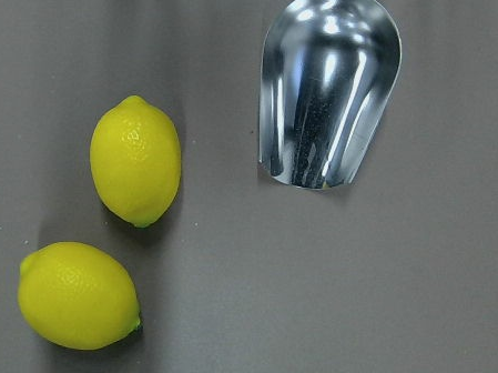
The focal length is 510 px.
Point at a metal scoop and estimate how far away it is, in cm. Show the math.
Pixel: (328, 104)
Endpoints: (288, 5), (400, 46)
Size in pixels = √((400 - 288)² + (46 - 5)²) = 119 px
Real size ≈ 8.4 cm
Distance = focal length · real size / size in pixels = 510 · 8.4 / 119 = 36.0 cm
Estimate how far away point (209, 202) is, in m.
0.40
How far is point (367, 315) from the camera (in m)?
0.38
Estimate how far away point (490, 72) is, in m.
0.40
